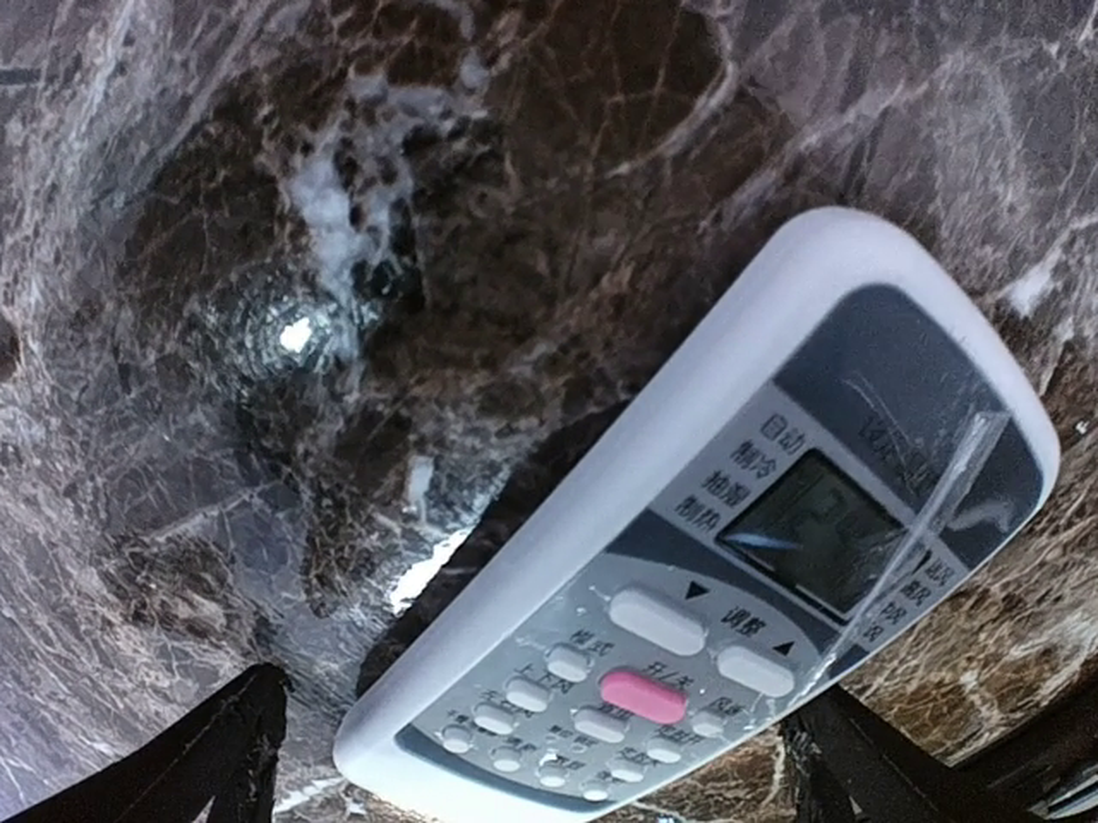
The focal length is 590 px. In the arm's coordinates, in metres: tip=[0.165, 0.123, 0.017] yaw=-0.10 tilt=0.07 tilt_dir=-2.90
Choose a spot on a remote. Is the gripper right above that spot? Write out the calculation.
Remote: pixel (721, 566)
Spot straight below the gripper: (535, 711)
Error right in the picture ≈ 0.023 m
Error up in the picture ≈ 0.042 m
Picture right, in the arm's axes = (cos(yaw), sin(yaw)) = (cos(-0.10), sin(-0.10)) = (0.995, -0.100)
Picture up, in the arm's axes = (-sin(yaw), cos(yaw)) = (0.100, 0.995)
Move = error right × picture right + error up × picture up = 0.023 × (0.995, -0.100) + 0.042 × (0.100, 0.995) = (0.027, 0.039) m
New position = tip + move = (0.165, 0.123) + (0.027, 0.039) = (0.192, 0.162) m
Length of the move = √(0.027² + 0.039²) = 0.047 m
Lined up (within 0.02 m)? 0.047 ≥ 0.02, so no
